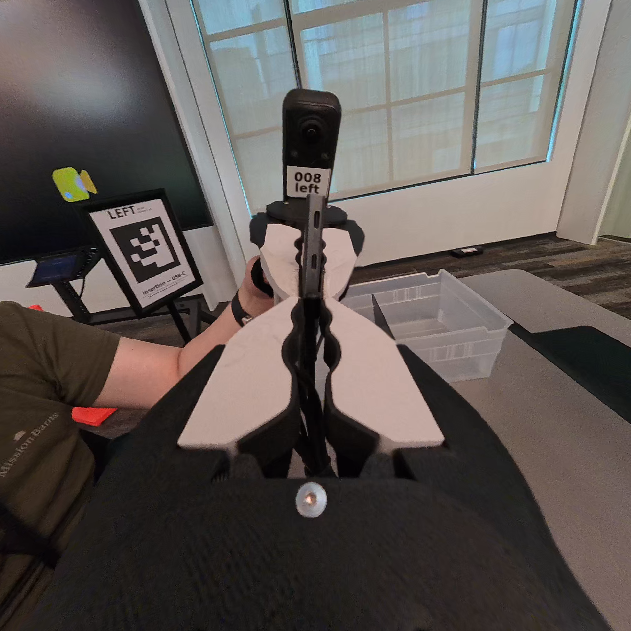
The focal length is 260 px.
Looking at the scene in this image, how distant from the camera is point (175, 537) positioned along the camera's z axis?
45 mm

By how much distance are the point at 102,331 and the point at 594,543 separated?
604mm

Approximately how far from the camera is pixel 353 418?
0.069 meters

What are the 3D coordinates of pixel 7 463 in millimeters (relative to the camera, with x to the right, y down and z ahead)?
(-336, 161, 289)

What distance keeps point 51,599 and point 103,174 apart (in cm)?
164.8

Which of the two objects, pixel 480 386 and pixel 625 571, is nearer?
pixel 625 571

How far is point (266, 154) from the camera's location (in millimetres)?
2541

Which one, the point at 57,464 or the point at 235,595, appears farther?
the point at 57,464

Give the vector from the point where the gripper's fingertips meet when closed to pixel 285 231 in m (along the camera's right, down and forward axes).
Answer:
(-0.022, -0.057, 0.057)

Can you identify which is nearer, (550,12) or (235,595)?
(235,595)

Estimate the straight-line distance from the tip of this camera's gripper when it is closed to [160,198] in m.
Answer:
0.853

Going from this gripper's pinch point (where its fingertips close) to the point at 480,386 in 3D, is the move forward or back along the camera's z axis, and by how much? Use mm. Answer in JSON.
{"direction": "forward", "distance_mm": 241}

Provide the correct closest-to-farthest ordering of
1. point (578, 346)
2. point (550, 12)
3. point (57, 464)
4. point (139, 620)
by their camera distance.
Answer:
1. point (139, 620)
2. point (57, 464)
3. point (578, 346)
4. point (550, 12)

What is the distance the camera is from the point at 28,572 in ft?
0.898

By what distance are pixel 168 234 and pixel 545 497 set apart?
3.188 ft

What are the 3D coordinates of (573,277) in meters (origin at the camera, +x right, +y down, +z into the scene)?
(1.982, -0.291, 2.032)

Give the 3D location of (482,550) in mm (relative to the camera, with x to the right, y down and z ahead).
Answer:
(28, 39, 44)

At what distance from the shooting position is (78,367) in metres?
0.359

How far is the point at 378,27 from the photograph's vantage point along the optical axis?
2159mm

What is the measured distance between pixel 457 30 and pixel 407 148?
868 mm

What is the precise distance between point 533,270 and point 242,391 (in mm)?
2893

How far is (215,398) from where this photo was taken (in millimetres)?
75

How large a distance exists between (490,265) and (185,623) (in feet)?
9.909

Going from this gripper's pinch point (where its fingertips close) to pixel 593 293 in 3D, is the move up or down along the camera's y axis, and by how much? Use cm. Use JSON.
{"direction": "up", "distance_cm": 14.1}

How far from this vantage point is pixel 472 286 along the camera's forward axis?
2.143ft

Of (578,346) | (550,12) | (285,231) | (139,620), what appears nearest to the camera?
(139,620)

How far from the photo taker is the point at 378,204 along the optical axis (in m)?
2.695
